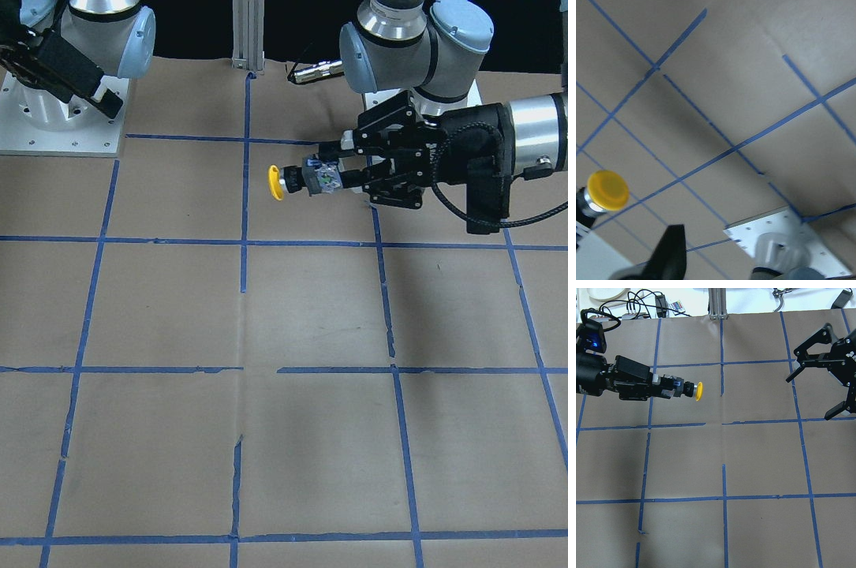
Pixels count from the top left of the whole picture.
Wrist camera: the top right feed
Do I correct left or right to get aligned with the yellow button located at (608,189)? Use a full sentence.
The lateral correction needed for the yellow button located at (608,189) is to the left.
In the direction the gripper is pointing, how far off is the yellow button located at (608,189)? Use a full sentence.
Measured along the approach axis, the fingertips are short of the yellow button located at (608,189) by 0.199 meters.
